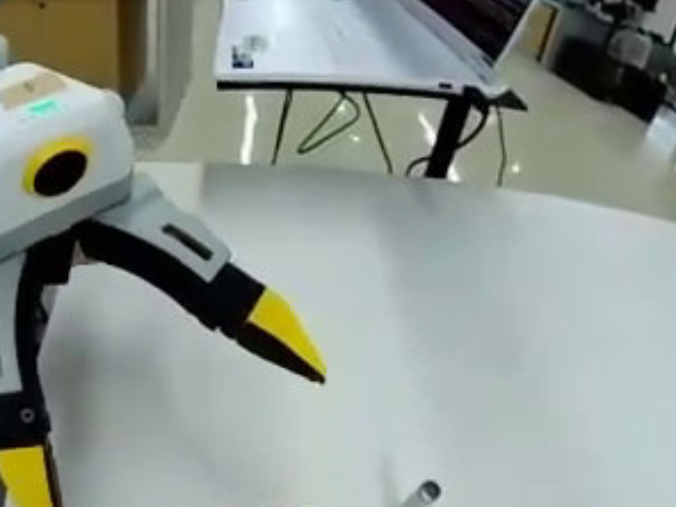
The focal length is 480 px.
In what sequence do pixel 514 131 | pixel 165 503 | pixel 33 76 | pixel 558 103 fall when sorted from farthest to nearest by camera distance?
pixel 558 103 → pixel 514 131 → pixel 165 503 → pixel 33 76

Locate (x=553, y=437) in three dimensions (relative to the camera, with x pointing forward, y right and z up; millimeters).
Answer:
(323, 168, -133)

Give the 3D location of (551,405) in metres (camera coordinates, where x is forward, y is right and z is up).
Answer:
(0.345, 0.174, -0.114)

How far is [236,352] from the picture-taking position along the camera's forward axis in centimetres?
32.7

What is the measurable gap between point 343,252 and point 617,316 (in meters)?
0.300

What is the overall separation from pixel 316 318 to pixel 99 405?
17.2 centimetres

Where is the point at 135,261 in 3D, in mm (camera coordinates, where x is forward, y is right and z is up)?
(210, -93, -2)

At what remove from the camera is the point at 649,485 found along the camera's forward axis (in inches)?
11.88

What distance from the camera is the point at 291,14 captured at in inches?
19.87

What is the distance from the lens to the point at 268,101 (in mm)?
2505

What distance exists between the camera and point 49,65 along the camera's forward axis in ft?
5.489

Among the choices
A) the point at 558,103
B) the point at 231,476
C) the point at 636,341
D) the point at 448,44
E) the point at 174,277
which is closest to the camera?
the point at 174,277

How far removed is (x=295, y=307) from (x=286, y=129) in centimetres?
207.8

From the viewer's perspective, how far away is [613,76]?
4.160 meters

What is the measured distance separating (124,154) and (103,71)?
1.941 metres

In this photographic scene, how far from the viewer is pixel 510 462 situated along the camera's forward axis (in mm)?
300

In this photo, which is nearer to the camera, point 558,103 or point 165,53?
point 165,53

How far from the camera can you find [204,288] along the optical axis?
20.5cm

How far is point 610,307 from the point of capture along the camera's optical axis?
1.499ft

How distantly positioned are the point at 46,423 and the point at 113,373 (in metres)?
0.140

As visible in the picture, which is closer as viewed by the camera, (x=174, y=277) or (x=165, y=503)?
(x=174, y=277)

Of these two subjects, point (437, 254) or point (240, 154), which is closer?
point (437, 254)

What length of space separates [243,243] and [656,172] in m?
3.959
